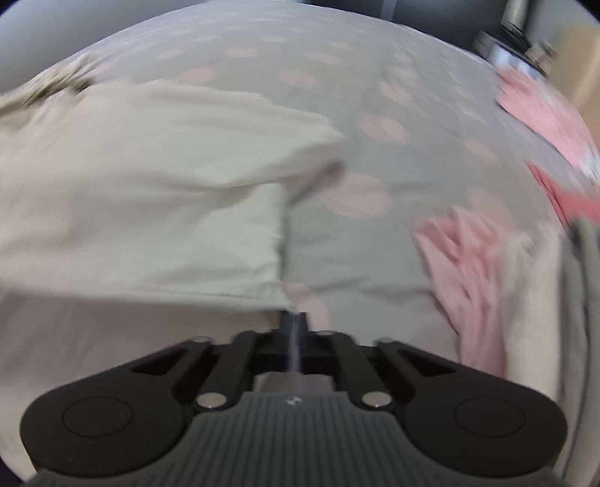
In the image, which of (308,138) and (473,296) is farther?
(308,138)

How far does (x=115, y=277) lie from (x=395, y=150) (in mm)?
330

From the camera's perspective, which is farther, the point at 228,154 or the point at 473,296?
the point at 228,154

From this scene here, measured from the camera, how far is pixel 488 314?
17.3cm

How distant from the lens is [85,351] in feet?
0.522

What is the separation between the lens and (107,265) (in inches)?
7.83

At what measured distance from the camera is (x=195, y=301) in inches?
7.04

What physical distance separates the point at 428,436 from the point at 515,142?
613mm

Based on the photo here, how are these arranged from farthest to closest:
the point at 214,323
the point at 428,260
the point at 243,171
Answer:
the point at 243,171
the point at 428,260
the point at 214,323

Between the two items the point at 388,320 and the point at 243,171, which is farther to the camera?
the point at 243,171

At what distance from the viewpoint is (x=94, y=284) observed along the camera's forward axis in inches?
7.41

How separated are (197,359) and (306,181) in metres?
0.220

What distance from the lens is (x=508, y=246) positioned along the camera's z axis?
177mm

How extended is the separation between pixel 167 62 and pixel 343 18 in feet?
2.671

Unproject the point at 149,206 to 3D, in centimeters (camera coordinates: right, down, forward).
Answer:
(-13.8, -4.3, 23.6)

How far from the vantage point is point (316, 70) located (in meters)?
0.437

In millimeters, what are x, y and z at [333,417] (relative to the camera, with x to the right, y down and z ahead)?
(8, 35, 52)

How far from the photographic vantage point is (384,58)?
0.544 metres

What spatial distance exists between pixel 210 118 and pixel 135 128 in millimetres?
104

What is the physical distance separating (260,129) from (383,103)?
21.7 centimetres

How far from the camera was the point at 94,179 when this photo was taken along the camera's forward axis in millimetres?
249

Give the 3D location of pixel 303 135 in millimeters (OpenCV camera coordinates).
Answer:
(8, -134, 305)

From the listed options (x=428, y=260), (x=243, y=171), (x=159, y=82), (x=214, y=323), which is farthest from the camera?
(x=159, y=82)
